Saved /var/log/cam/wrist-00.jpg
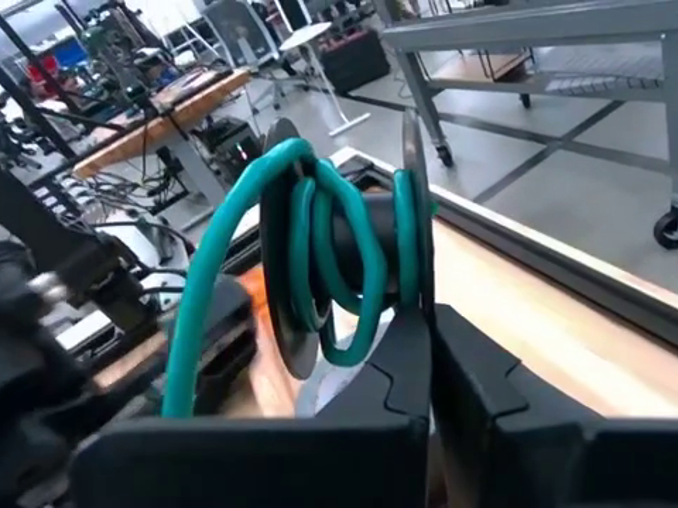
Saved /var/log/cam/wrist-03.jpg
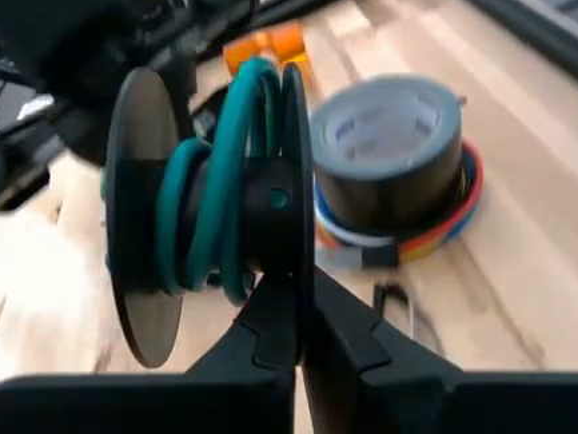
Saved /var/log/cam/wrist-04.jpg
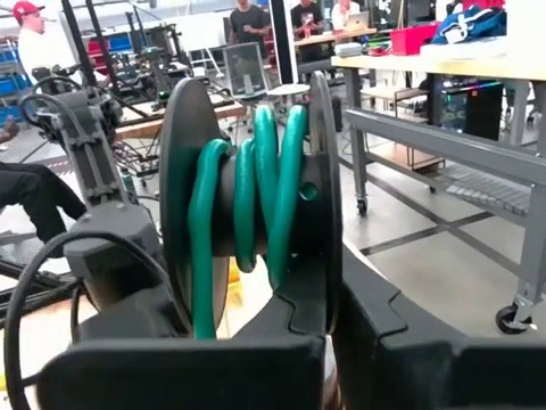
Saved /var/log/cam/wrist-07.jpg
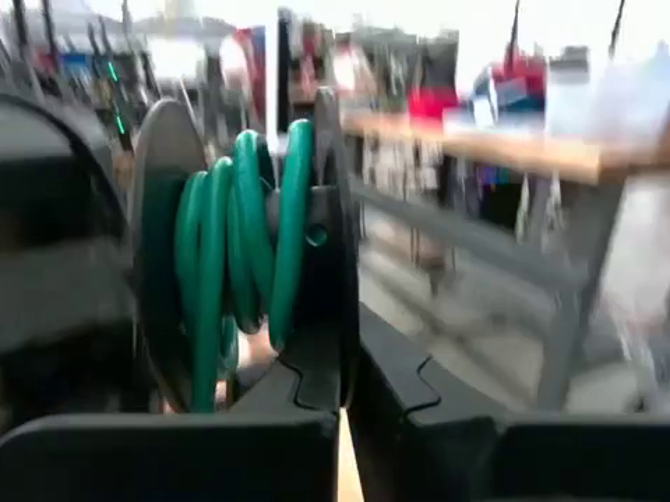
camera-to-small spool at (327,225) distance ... 0.3 ft.
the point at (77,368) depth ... 0.5 ft.
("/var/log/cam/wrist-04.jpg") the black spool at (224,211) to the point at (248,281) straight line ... 1.9 ft.
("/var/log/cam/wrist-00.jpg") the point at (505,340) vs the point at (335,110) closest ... The point at (505,340).
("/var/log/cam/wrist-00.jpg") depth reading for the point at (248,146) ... 9.0 ft.
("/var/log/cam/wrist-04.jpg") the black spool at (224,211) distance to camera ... 0.4 ft.
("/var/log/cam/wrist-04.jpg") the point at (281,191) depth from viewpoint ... 0.3 ft.
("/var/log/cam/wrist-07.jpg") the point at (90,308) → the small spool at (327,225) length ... 0.3 ft.
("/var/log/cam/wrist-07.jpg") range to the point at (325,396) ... 0.2 ft.
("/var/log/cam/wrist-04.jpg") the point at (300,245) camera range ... 0.3 ft.
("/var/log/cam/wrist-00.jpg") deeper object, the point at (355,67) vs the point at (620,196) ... The point at (355,67).
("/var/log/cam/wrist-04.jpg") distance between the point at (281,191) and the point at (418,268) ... 6.3 ft.
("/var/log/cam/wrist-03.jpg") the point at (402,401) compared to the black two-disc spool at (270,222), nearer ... The point at (402,401).
